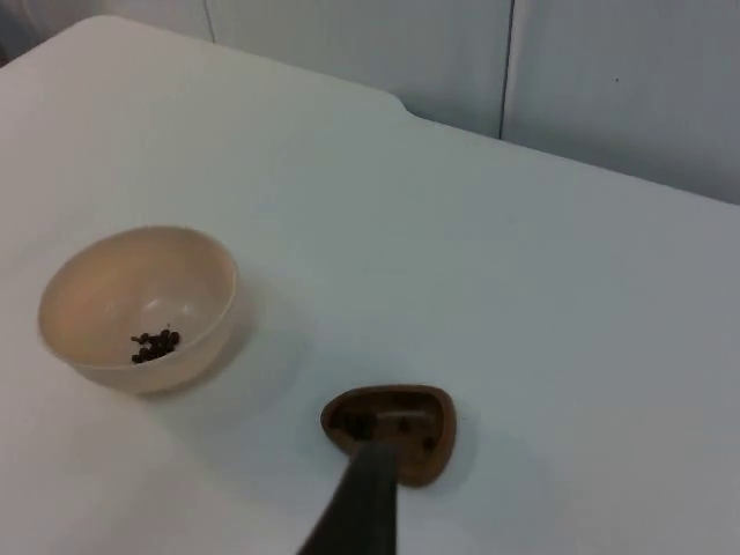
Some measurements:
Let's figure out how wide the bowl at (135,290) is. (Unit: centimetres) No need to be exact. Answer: It measures about 14 centimetres.
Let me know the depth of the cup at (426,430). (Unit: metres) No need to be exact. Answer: It's roughly 0.50 metres from the lens.
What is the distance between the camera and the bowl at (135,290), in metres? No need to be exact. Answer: 0.59 metres, roughly.
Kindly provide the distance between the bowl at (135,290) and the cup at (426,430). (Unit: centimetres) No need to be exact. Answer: Estimated: 27 centimetres.
